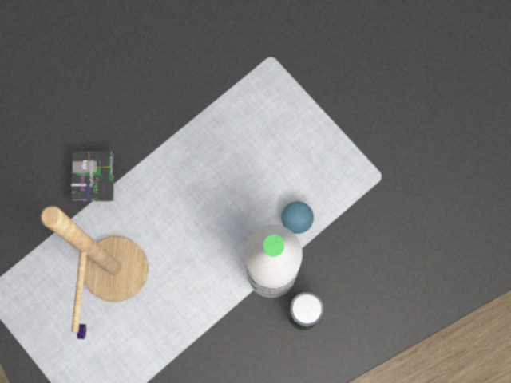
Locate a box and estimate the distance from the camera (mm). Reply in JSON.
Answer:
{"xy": [93, 176], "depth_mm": 1586}

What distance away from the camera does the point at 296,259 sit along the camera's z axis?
1.333 metres

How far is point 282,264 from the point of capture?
1310mm

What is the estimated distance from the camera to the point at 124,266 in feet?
5.138

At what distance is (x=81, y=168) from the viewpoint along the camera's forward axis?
62.57 inches

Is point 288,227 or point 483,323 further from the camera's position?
point 483,323

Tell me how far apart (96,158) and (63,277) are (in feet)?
0.717

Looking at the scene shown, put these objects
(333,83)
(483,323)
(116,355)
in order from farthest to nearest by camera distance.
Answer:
(483,323)
(333,83)
(116,355)

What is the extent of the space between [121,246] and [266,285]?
31.7 cm

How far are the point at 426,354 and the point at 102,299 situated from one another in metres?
0.999

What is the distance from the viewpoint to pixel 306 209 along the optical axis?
154.8 cm

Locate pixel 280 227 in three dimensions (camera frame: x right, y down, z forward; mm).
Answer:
(38, 55, 1349)

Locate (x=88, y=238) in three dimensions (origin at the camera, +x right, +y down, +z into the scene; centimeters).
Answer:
(-23.6, 6.7, 125.9)

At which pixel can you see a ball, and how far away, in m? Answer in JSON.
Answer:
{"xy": [297, 217], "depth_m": 1.539}

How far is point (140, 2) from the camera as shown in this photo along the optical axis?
169.0 cm

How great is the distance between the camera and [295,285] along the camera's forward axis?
61.91 inches

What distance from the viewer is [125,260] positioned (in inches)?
61.75

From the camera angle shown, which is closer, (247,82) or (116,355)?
(116,355)

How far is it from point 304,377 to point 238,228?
0.284 m
